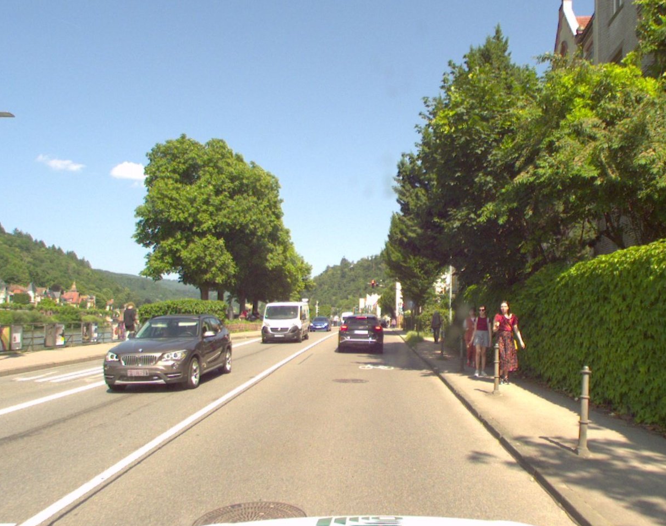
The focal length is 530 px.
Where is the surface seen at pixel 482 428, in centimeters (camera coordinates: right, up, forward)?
(198, -217, 680)

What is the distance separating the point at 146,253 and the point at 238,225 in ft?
29.0

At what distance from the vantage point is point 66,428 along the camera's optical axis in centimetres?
707

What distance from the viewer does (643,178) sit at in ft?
29.0

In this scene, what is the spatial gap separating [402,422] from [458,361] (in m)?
9.45

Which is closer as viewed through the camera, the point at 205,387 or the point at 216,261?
the point at 205,387

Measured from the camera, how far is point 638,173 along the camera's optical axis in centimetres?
889

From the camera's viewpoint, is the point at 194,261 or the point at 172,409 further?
the point at 194,261

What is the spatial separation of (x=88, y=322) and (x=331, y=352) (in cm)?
1189

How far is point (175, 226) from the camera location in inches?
1786

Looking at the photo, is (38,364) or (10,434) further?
(38,364)

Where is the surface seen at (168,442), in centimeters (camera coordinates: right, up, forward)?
(-191, -207, 612)

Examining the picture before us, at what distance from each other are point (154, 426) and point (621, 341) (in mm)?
6518

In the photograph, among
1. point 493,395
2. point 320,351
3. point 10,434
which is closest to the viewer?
point 10,434

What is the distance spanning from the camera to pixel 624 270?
728 cm

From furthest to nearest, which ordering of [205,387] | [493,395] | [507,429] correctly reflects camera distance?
1. [205,387]
2. [493,395]
3. [507,429]

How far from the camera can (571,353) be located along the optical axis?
9.08 m

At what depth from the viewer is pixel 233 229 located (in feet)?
158

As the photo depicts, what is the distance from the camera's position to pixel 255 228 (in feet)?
174

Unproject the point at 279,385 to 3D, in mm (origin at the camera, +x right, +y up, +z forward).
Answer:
(-1088, -2507, 10824)

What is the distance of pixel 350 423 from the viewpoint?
7.08 meters

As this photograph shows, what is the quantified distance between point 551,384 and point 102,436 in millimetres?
7812

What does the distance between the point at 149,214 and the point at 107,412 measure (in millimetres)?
40117
